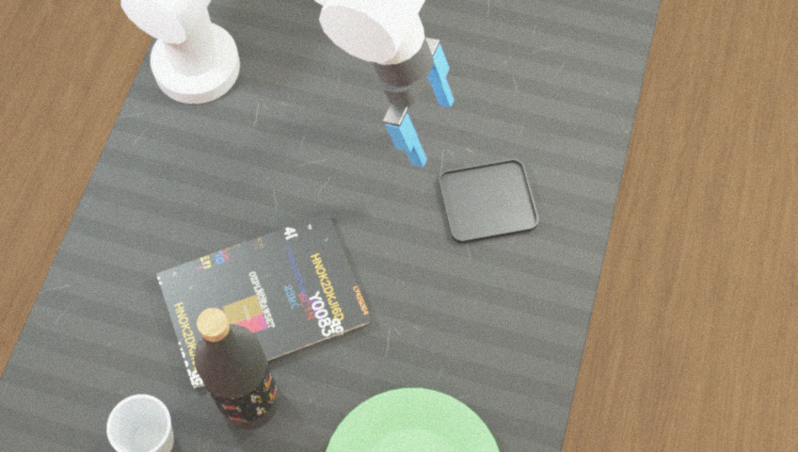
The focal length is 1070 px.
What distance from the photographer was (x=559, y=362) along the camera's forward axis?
137.5 centimetres

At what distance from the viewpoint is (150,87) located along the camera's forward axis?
60.66 inches

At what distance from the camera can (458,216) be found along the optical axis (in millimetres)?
1455

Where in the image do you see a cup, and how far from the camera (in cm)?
[140,426], 133.2 cm

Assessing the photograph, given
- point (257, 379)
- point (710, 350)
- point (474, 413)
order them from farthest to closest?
point (710, 350), point (474, 413), point (257, 379)

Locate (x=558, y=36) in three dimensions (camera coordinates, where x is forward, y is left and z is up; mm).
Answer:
(1579, -236, 280)

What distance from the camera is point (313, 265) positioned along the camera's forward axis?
1.414 meters

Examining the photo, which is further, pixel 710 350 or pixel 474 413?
pixel 710 350

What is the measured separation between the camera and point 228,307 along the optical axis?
138.9 cm

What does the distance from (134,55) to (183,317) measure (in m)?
1.186

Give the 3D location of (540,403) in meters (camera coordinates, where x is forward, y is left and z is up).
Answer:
(1.352, -0.179, -0.225)

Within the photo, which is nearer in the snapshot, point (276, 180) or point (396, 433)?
point (396, 433)

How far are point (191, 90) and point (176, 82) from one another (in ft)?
0.084

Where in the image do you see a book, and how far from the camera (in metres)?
(269, 291), 1.398 metres

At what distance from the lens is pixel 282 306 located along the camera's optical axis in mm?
1390

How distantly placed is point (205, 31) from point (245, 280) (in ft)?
1.116

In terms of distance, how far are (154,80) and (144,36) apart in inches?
36.93

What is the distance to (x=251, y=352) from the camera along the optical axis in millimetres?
1163

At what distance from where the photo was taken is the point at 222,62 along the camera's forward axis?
59.73 inches
